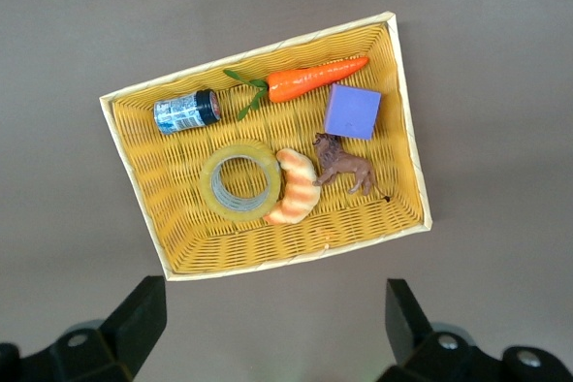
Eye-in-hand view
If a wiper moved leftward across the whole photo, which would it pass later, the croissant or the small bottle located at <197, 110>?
The small bottle.
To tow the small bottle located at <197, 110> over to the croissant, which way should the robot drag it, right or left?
Right.
